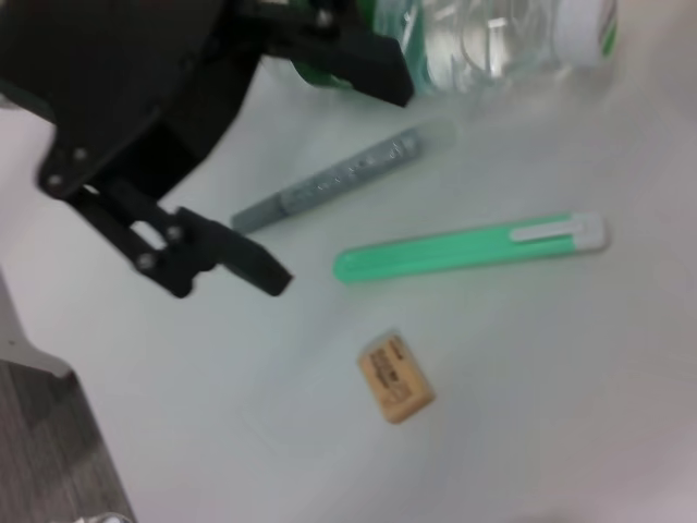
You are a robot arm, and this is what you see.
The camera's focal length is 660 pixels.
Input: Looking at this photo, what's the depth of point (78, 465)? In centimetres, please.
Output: 149.4 centimetres.
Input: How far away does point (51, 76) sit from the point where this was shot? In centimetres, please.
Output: 17.8 centimetres.
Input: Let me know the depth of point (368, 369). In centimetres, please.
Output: 29.0 centimetres.
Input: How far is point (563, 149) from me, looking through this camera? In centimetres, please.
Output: 29.5 centimetres.
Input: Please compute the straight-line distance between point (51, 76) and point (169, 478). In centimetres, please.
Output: 22.3 centimetres.
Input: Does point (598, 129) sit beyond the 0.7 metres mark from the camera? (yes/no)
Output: No.
